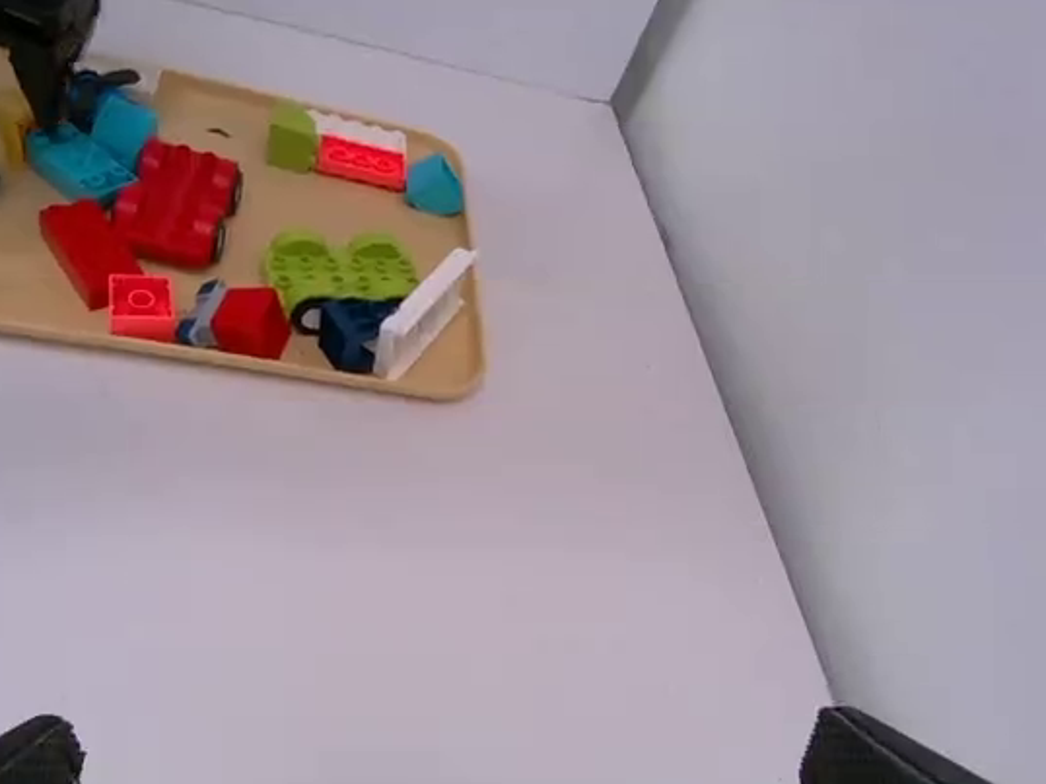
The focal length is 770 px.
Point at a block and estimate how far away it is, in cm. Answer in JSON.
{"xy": [92, 253], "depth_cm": 41.4}
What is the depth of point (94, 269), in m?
0.409
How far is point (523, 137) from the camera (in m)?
0.661
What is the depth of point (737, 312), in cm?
56.7
